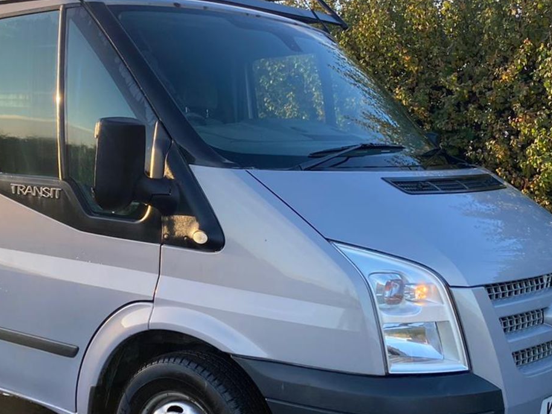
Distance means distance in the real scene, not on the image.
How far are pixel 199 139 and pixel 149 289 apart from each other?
0.63 m

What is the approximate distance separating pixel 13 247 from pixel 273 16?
6.26 feet

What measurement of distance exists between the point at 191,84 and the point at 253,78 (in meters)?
0.43

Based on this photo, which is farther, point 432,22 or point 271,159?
point 432,22

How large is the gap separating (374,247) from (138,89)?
3.79 ft

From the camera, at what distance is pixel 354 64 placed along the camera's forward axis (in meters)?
4.63

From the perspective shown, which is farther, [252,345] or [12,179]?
[12,179]

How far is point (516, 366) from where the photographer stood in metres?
3.03

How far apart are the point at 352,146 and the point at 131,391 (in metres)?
1.43

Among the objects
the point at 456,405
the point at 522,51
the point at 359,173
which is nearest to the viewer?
the point at 456,405

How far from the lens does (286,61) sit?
4.10 m

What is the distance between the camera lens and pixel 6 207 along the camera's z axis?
11.9 ft

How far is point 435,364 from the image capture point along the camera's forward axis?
113 inches

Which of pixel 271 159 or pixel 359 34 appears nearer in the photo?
pixel 271 159

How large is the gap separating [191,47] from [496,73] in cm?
276

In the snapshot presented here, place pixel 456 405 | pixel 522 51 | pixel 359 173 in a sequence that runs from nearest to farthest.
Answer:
1. pixel 456 405
2. pixel 359 173
3. pixel 522 51

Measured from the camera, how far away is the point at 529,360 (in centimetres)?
314

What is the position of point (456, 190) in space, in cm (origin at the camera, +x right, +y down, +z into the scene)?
(75, -7, 359)

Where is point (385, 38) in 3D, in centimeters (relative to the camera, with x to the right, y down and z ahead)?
(80, -125, 631)

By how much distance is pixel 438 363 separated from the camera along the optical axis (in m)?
2.88

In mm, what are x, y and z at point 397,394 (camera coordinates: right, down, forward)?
(401, 628, 2780)

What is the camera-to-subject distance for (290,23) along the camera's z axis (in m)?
4.45

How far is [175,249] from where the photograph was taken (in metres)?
3.13
